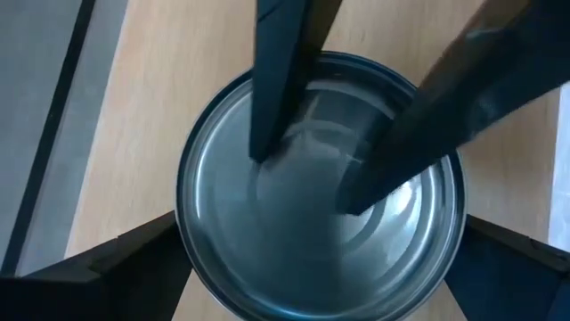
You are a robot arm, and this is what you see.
Q: Vertical misalignment, gripper frame, to the short round silver-topped metal tin at (321, 187): how much and which way?
a. 2.2 cm up
b. 2.2 cm down
A: a
